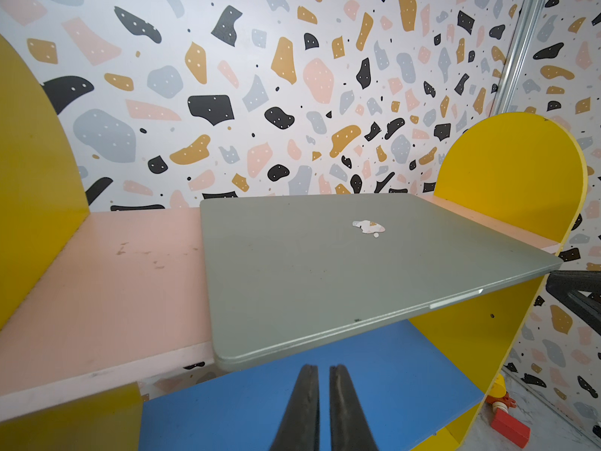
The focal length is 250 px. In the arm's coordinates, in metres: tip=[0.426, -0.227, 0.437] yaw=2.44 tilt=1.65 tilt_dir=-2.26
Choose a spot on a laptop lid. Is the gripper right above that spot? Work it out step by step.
Laptop lid: pixel (322, 273)
Spot straight below the gripper: (322, 417)
Gap right in the image ≈ -0.002 m
Gap up in the image ≈ 0.073 m
Image right, in the arm's axes = (cos(yaw), sin(yaw)) = (cos(2.44), sin(2.44)) = (-0.764, 0.645)
Image up, in the arm's axes = (-sin(yaw), cos(yaw)) = (-0.645, -0.764)
Move = gap right × image right + gap up × image up = -0.002 × (-0.764, 0.645) + 0.073 × (-0.645, -0.764) = (-0.046, -0.057) m
New position = tip + move = (0.426, -0.227) + (-0.046, -0.057) = (0.380, -0.284) m
Distance to move = √((-0.046)² + (-0.057)²) = 0.073 m
Lined up (within 0.02 m)? 0.073 ≥ 0.02, so no
